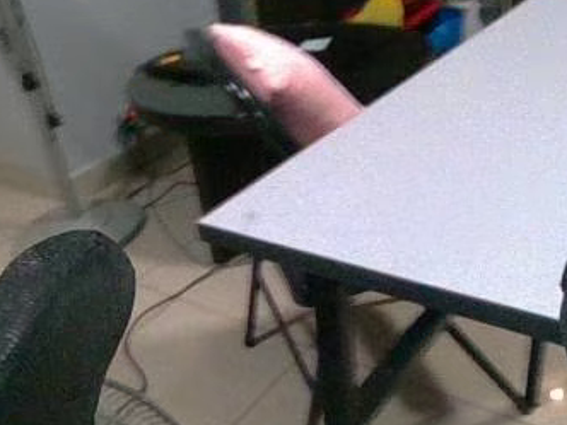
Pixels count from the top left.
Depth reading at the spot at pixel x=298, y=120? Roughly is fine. 90 centimetres
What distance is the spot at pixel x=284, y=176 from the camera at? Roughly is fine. 56 centimetres
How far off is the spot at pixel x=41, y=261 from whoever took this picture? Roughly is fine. 8 centimetres
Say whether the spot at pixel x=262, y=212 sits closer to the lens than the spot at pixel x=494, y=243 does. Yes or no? no
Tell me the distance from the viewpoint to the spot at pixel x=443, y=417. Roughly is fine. 109 centimetres
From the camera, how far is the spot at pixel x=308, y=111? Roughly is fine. 90 centimetres
